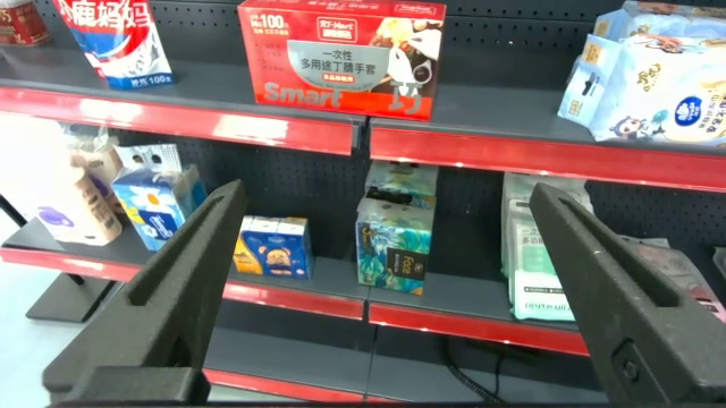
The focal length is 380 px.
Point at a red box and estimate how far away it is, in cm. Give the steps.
Pixel: (340, 57)
Endpoints: (245, 49), (438, 62)
Apparent size = sqrt((438 - 245)^2 + (62 - 49)^2) = 193 px
Physical size: about 23.5 cm
Distance from the camera = focal length * physical size / apparent size = 380 * 23.5 / 193 = 46.3 cm
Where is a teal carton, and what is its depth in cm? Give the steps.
Pixel: (395, 227)
Endpoints: (357, 240), (428, 252)
Apparent size = sqrt((428 - 357)^2 + (252 - 240)^2) = 72 px
Physical size: about 12.5 cm
Distance from the camera = focal length * physical size / apparent size = 380 * 12.5 / 72 = 66.0 cm
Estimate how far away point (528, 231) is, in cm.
72.4
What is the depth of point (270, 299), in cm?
75.1
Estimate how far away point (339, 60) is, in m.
0.445
